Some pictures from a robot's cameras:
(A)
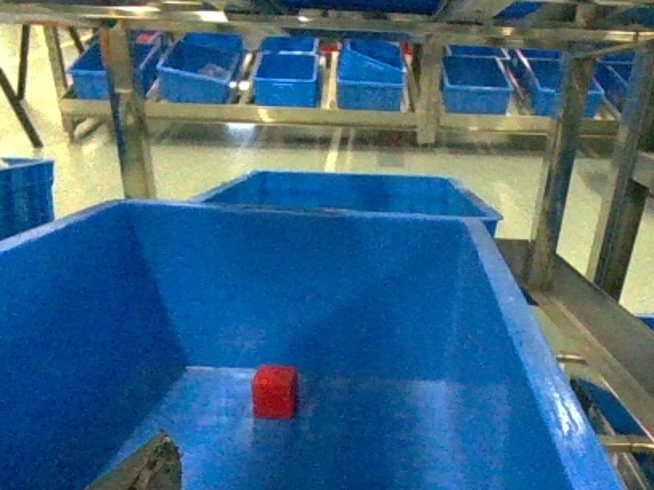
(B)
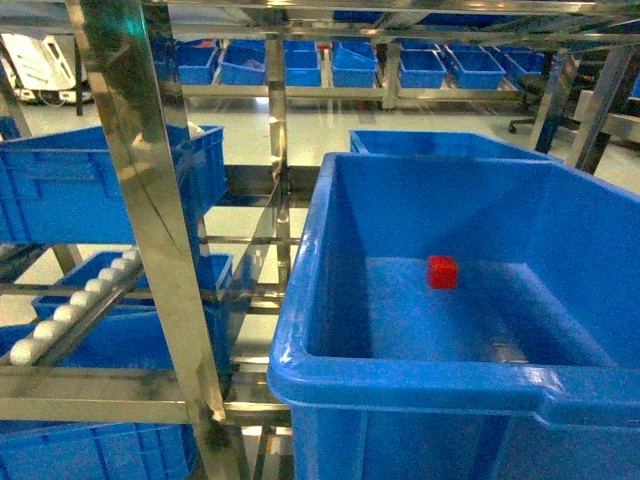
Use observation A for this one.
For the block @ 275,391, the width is 4 cm.
